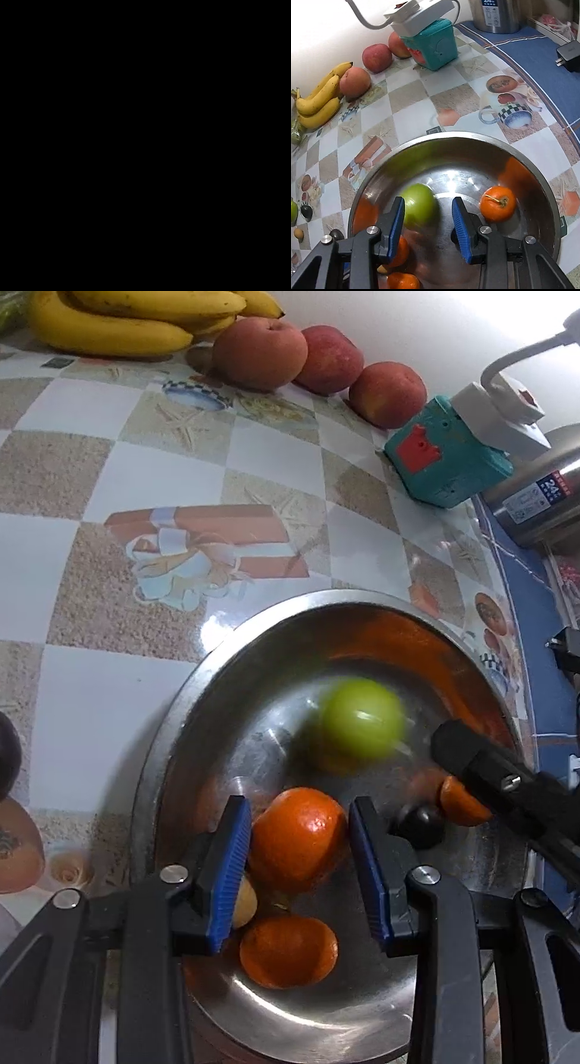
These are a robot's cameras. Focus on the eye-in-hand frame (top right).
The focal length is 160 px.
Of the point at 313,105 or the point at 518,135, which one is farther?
the point at 313,105

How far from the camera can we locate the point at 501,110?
0.197m

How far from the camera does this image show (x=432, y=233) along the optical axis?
156mm

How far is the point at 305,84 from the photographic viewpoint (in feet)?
1.100

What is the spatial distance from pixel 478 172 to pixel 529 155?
68 millimetres

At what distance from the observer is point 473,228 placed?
7.3 centimetres

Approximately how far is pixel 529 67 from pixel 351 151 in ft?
1.178

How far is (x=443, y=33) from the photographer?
0.708 feet

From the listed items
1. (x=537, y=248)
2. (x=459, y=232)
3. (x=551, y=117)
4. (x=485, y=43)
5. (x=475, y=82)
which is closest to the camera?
(x=537, y=248)

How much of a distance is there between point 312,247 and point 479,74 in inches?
18.28

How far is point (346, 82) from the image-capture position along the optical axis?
0.274 meters

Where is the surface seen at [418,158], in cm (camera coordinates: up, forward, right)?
(-1.7, 18.3, -2.0)

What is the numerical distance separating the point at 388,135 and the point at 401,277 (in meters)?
0.198

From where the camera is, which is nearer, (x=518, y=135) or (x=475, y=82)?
(x=518, y=135)

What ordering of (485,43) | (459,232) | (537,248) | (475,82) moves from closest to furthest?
(537,248), (459,232), (475,82), (485,43)

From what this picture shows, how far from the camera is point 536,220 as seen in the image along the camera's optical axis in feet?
0.391

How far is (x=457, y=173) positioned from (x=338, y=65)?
380mm

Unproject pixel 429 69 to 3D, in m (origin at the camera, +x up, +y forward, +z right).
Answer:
(0.150, 0.282, -0.010)

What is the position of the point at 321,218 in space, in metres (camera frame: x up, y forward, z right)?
(-0.134, 0.209, -0.215)

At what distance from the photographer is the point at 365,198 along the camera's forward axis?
0.170m

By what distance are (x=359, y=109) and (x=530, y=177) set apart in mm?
317

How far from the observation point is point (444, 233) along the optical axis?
15.3 centimetres

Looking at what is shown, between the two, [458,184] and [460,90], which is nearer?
[458,184]
